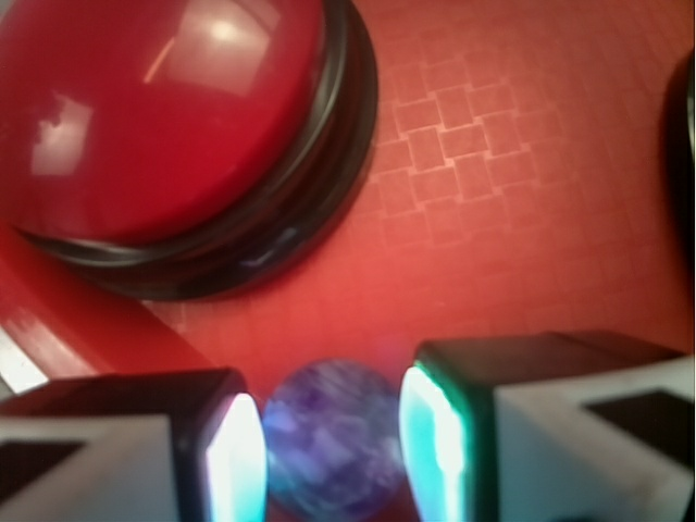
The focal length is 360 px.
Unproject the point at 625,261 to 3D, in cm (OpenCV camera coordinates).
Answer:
(5.9, -0.1, 6.8)

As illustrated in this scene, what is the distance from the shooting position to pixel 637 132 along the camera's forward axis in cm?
6.9

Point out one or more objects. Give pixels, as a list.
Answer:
- purple marbled ball (332, 442)

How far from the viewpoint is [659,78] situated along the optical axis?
7.0 centimetres

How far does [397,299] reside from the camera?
0.236 ft

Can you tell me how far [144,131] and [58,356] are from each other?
1.89 inches

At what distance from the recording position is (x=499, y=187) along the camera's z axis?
0.072 meters

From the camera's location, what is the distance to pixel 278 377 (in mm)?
73

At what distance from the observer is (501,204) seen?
71 mm

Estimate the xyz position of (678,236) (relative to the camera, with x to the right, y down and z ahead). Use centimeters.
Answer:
(7.2, -0.6, 6.7)

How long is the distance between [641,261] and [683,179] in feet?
0.069

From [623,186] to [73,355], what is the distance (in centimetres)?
11.4

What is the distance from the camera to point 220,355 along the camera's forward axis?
0.247 ft

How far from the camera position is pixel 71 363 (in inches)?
2.58
